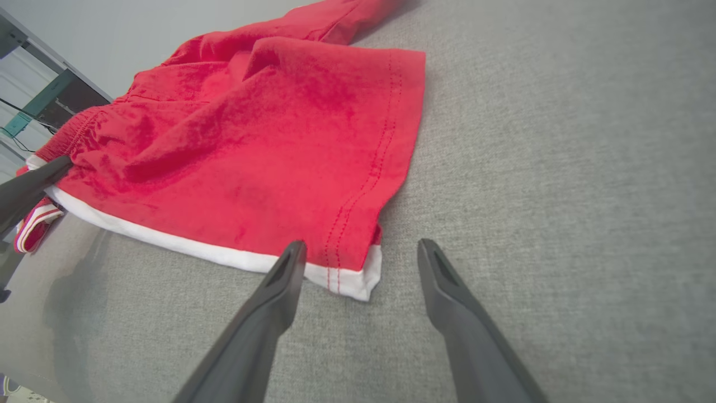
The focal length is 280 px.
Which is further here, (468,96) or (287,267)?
(468,96)

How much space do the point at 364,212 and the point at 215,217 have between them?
0.103m

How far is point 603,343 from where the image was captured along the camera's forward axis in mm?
73

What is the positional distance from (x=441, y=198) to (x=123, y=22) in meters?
0.906

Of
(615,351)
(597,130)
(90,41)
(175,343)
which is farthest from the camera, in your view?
(90,41)

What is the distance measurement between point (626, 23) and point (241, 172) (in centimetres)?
19.8

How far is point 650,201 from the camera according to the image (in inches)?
3.14

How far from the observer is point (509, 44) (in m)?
0.130

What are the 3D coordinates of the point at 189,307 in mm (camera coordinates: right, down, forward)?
(-95, 47, 155)

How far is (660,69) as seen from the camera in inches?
3.65

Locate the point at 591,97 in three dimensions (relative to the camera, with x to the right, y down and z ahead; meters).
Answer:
(0.088, -0.047, 0.100)

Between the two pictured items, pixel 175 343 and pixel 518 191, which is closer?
pixel 518 191

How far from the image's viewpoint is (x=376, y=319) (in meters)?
0.104

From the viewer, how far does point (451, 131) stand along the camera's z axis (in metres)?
0.122

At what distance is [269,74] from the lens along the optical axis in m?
0.172

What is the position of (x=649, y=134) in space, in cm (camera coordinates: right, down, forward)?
(9.6, -3.0, 8.7)

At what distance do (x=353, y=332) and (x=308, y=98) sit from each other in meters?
0.133

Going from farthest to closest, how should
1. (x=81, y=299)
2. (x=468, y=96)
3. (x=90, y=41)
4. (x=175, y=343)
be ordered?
(x=90, y=41), (x=81, y=299), (x=175, y=343), (x=468, y=96)

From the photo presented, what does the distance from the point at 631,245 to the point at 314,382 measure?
0.115 meters

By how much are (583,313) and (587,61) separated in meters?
0.100

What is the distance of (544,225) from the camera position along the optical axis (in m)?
0.091

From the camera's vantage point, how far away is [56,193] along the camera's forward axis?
7.92 inches

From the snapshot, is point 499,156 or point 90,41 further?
point 90,41
